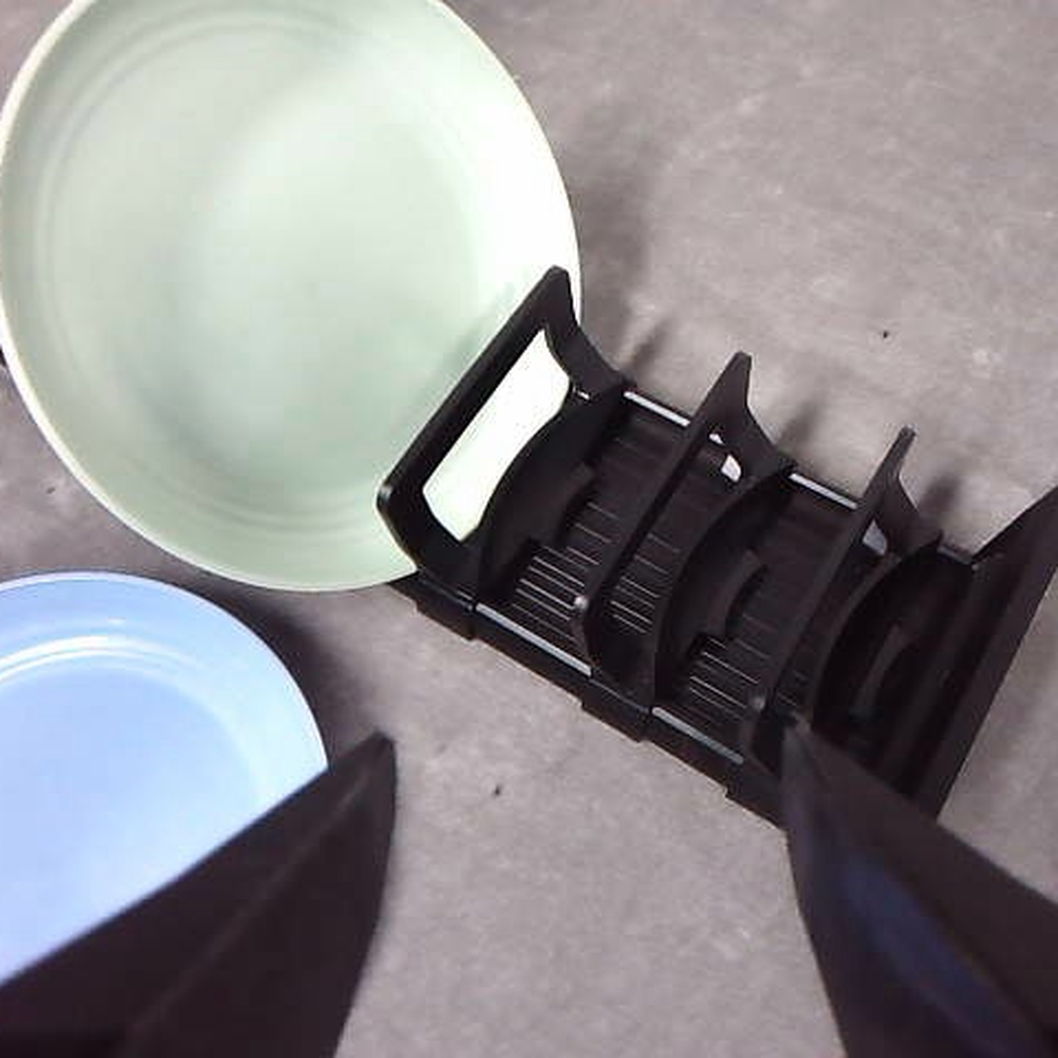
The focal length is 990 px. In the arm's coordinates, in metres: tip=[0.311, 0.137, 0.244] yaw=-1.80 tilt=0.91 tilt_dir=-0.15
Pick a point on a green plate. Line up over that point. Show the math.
Green plate: pixel (270, 214)
Spot straight below the gripper: (642, 976)
Error right in the picture ≈ -0.115 m
Error up in the picture ≈ 0.214 m
Picture right, in the arm's axes = (cos(yaw), sin(yaw)) = (cos(-1.80), sin(-1.80)) = (-0.227, -0.974)
Picture up, in the arm's axes = (-sin(yaw), cos(yaw)) = (0.974, -0.227)
Move = error right × picture right + error up × picture up = -0.115 × (-0.227, -0.974) + 0.214 × (0.974, -0.227) = (0.235, 0.063) m
New position = tip + move = (0.311, 0.137) + (0.235, 0.063) = (0.546, 0.200) m
Distance to move = √(0.235² + 0.063²) = 0.243 m
Lined up already (within 0.02 m)? 0.243 ≥ 0.02, so no
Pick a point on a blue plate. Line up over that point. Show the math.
Blue plate: pixel (73, 732)
Spot straight below the gripper: (642, 976)
Error right in the picture ≈ -0.194 m
Error up in the picture ≈ 0.073 m
Picture right, in the arm's axes = (cos(yaw), sin(yaw)) = (cos(-1.80), sin(-1.80)) = (-0.227, -0.974)
Picture up, in the arm's axes = (-sin(yaw), cos(yaw)) = (0.974, -0.227)
Move = error right × picture right + error up × picture up = -0.194 × (-0.227, -0.974) + 0.073 × (0.974, -0.227) = (0.115, 0.172) m
New position = tip + move = (0.311, 0.137) + (0.115, 0.172) = (0.426, 0.309) m
Distance to move = √(0.115² + 0.172²) = 0.207 m
Lined up already (within 0.02 m)? 0.207 ≥ 0.02, so no
